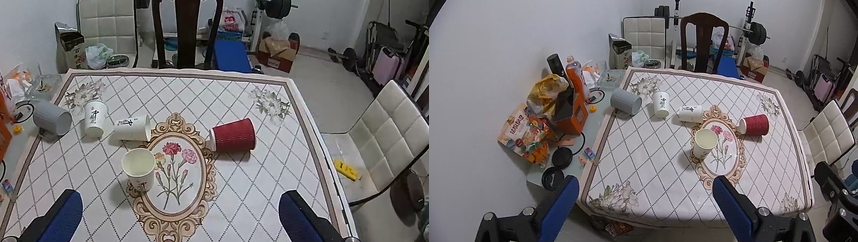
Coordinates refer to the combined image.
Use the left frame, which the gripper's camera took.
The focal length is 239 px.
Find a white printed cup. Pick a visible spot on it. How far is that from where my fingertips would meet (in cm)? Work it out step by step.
Where the fingertips would meet: pixel (181, 190), depth ≈ 12.9 cm
White printed cup: pixel (132, 127), depth ≈ 61.0 cm
Ahead = object depth - fingertip depth = 61.0 - 12.9 = 48.1 cm
Right of the fingertips ≈ -12.3 cm
Down from the fingertips ≈ -2.8 cm
Total distance = √(ahead² + right² + down²) = √(48.1² + (-12.3)² + (-2.8)²) = 49.7 cm
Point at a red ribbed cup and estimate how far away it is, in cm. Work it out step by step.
Position in the image: (233, 135)
Edge pixels: (215, 141), (255, 133)
Size in the image = √((255 - 215)² + (141 - 133)²) = 41 px
Actual size ≈ 10.5 cm
Distance from the camera = focal length × actual size / size in the image = 239 × 10.5 / 41 = 61.2 cm
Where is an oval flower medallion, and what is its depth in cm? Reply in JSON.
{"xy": [177, 181], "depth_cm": 56.7}
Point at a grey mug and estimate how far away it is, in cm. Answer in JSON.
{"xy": [51, 117], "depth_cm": 60.6}
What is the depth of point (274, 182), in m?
0.569
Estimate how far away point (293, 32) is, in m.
2.452
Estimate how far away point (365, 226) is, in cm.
110.1
